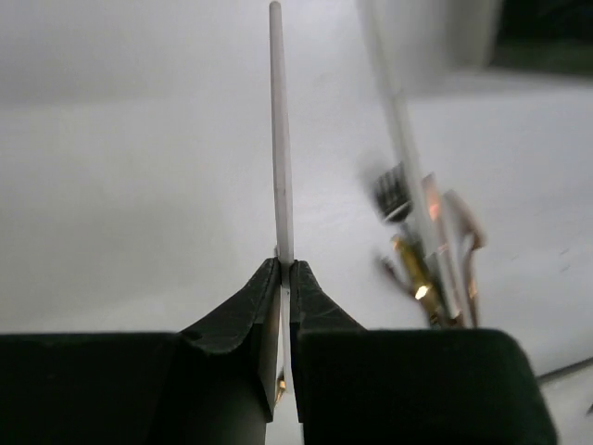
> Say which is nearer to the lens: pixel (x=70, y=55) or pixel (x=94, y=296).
Pixel (x=70, y=55).
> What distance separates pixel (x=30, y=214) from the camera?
8.6 in.
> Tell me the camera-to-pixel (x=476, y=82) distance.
10.7 in.
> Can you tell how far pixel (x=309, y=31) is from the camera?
8.8 in.
